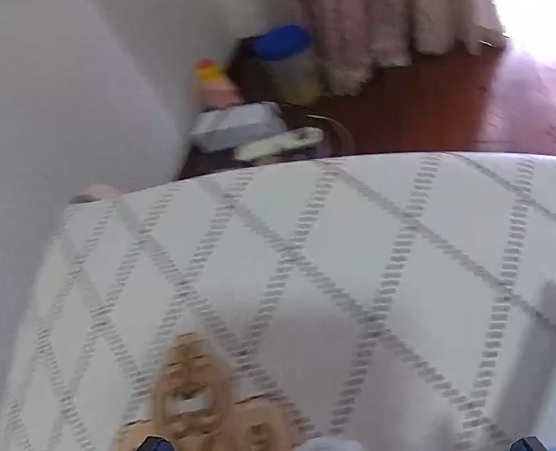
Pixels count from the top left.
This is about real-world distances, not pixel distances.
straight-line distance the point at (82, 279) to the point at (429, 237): 21.9 cm
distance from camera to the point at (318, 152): 75.4 cm
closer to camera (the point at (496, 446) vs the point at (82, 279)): The point at (496, 446)
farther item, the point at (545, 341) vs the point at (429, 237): The point at (429, 237)
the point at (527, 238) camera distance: 17.1 cm
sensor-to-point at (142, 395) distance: 18.9 cm
